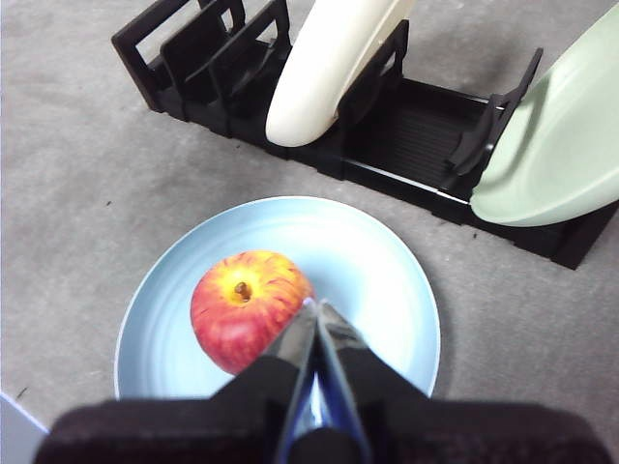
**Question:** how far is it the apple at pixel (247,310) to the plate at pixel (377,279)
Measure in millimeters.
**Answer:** 106 millimetres

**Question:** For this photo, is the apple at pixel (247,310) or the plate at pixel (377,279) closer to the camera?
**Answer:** the apple

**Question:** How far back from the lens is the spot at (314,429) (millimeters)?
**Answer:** 78 millimetres

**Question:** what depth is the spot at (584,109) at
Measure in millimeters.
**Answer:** 298 millimetres

